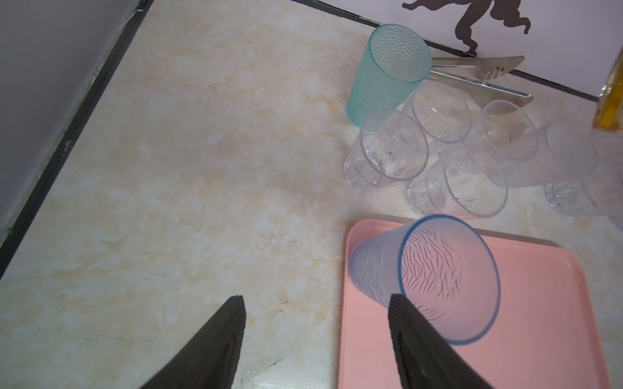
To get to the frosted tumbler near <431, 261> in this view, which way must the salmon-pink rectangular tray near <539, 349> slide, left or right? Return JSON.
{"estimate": "left"}
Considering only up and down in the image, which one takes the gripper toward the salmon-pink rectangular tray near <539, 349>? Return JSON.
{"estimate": "down"}
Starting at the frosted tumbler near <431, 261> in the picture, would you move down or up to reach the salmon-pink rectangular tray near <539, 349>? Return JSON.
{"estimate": "down"}
